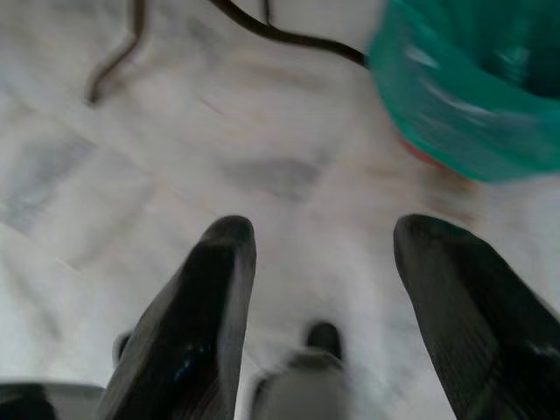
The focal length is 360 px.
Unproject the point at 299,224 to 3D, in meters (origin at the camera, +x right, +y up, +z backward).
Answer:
(0.039, -0.033, -0.673)

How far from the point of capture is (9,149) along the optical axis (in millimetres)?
835

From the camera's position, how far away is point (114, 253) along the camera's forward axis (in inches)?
28.73

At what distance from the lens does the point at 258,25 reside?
62.6 centimetres

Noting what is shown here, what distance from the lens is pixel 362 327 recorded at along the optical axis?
2.001ft

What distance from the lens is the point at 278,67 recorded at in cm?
78.8

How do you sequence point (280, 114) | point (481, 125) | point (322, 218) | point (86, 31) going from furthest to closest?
1. point (86, 31)
2. point (280, 114)
3. point (322, 218)
4. point (481, 125)

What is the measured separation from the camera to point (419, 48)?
0.41m

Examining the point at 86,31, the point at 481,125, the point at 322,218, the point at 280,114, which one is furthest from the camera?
the point at 86,31

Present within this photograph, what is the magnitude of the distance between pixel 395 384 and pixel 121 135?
757 mm

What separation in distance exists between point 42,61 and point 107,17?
19.3 cm

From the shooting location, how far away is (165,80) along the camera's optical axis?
32.00 inches

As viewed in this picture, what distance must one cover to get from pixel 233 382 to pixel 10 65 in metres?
1.11

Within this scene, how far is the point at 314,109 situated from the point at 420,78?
1.166 feet

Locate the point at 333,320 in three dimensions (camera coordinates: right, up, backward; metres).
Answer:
(0.096, -0.201, -0.622)

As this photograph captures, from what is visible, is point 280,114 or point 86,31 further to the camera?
point 86,31

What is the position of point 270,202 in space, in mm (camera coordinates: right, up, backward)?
(-17, 9, -699)

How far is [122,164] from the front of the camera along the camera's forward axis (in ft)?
2.59

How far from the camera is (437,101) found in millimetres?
413

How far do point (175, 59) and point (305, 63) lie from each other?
1.003 ft

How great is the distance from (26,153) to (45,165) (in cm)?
6.4

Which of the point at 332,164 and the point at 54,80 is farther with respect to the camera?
the point at 54,80

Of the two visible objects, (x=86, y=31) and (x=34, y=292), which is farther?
(x=86, y=31)
